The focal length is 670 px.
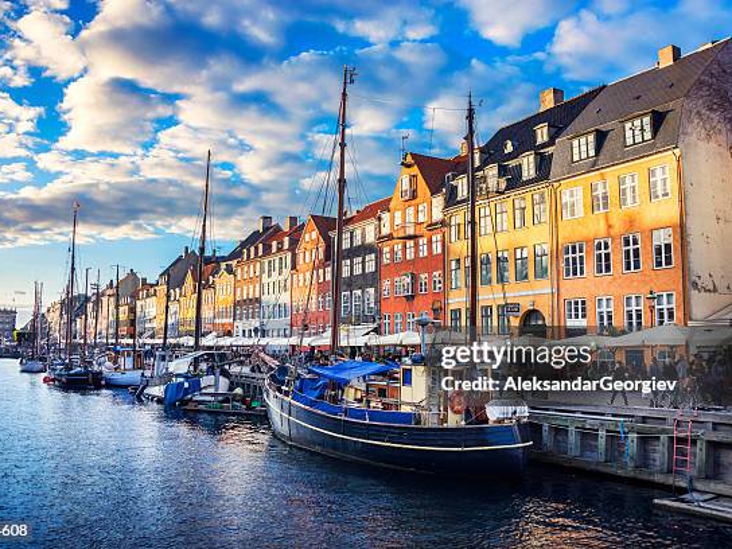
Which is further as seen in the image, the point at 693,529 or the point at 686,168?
the point at 686,168

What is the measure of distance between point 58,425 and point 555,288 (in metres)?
30.9

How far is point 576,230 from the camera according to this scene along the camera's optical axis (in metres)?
39.2

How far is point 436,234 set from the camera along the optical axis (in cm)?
5116

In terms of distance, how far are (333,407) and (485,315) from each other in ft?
68.3

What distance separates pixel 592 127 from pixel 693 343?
16481 mm

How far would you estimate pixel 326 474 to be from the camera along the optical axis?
2535 cm

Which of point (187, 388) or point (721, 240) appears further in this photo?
point (187, 388)

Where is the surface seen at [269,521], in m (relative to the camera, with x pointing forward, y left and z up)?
(19.07, 2.74, -7.04)

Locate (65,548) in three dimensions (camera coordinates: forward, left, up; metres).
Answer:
(16.97, 7.68, -6.99)

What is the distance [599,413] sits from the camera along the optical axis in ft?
81.7

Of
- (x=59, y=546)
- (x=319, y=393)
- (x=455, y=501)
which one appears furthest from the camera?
(x=319, y=393)

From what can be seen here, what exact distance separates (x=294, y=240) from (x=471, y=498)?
5907 centimetres

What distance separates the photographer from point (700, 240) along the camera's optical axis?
112ft

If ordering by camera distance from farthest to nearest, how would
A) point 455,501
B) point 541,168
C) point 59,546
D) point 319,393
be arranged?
point 541,168
point 319,393
point 455,501
point 59,546

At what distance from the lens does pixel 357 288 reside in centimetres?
6218

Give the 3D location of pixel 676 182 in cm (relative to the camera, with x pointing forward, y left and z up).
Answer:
(3388, -1549, 460)

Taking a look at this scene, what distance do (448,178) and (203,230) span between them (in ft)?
71.9

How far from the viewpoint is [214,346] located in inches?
2691

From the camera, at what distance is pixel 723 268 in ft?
114

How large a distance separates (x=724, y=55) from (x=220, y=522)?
1380 inches

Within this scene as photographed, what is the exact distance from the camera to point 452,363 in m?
25.5

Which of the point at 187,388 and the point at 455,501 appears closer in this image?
the point at 455,501
